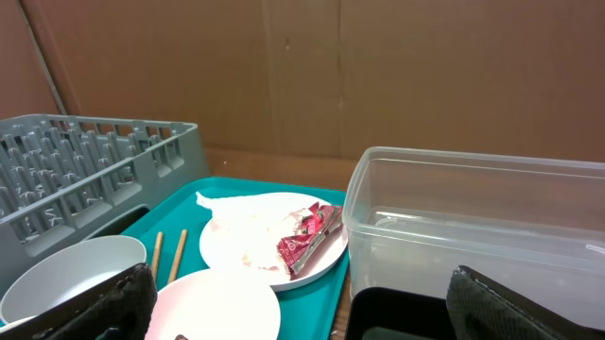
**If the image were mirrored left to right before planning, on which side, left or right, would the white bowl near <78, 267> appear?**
Right

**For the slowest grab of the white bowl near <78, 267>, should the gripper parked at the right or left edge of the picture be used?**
Right

